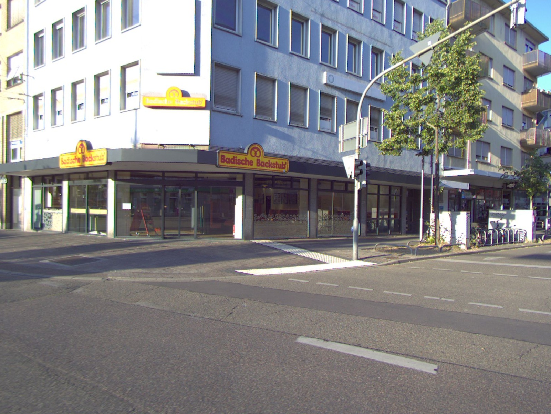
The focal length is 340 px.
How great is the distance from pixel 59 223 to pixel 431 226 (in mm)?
16468

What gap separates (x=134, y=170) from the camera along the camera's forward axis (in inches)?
530

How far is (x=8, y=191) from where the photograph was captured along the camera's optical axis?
18703 millimetres

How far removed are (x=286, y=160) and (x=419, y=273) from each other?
6.30 m

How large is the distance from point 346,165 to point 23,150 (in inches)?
651

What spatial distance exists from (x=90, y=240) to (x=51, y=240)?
1.61 metres

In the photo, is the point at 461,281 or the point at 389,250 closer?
the point at 461,281

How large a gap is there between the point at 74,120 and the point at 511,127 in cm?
3229

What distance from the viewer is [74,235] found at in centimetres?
1433

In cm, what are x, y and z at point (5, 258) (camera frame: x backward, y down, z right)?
(-937, 141, -780)

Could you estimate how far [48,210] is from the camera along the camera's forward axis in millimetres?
16154

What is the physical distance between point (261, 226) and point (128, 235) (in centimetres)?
573

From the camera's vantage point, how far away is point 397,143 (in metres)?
15.0

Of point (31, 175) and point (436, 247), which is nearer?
point (436, 247)

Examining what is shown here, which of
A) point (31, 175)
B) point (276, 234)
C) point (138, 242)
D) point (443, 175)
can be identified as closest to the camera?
point (138, 242)

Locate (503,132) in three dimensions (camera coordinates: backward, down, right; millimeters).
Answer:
(-28379, -5735, 18277)

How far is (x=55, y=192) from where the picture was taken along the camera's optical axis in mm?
16893

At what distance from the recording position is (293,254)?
10.9 metres

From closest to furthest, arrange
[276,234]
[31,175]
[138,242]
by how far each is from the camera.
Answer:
[138,242] < [276,234] < [31,175]

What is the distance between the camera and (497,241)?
15751 millimetres

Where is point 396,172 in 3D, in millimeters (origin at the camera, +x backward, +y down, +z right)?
(-17093, -1627, 5948)

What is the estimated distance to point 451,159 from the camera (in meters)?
23.7

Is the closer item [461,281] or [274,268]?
[461,281]
